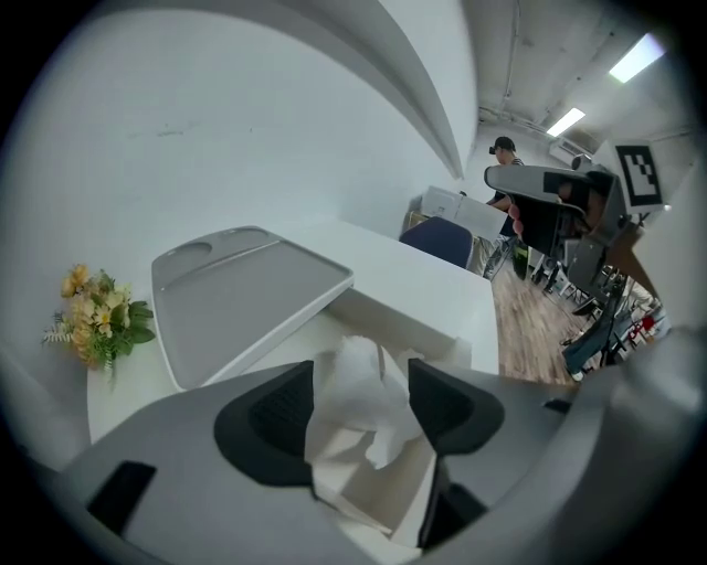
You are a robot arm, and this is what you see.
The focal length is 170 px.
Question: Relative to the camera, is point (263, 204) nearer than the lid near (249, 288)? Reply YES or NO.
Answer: NO

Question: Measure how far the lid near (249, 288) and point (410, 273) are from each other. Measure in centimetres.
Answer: 32.7 cm

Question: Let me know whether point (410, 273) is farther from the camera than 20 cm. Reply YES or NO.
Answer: YES

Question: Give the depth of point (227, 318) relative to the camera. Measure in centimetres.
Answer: 12.2 cm

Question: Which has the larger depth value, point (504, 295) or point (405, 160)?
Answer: Point (504, 295)

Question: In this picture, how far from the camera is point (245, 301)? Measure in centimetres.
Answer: 14.1 cm

